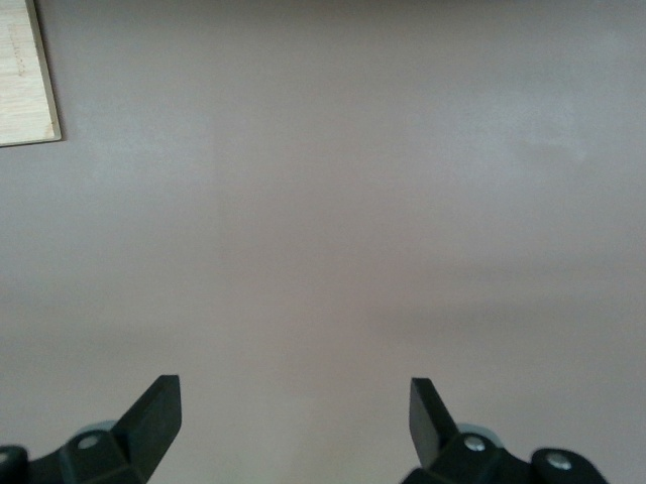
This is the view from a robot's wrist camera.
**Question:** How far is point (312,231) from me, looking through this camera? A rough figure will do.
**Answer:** The depth at point (312,231) is 608 mm.

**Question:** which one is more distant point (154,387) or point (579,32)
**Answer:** In this photo, of point (154,387) and point (579,32), the more distant one is point (579,32).

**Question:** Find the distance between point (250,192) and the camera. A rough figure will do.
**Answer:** The distance between the lens and point (250,192) is 595 mm.

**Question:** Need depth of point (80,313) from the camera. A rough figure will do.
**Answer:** Relative to the camera, point (80,313) sits at a depth of 614 mm.

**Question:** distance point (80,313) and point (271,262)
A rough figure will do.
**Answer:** A string stretched from point (80,313) to point (271,262) would measure 314 mm.

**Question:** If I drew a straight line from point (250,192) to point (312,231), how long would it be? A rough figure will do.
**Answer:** The estimated distance from point (312,231) to point (250,192) is 111 mm.

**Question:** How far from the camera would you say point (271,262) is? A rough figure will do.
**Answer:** The camera is separated from point (271,262) by 613 mm.

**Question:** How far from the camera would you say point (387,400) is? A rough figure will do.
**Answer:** In camera coordinates, point (387,400) has a depth of 655 mm.

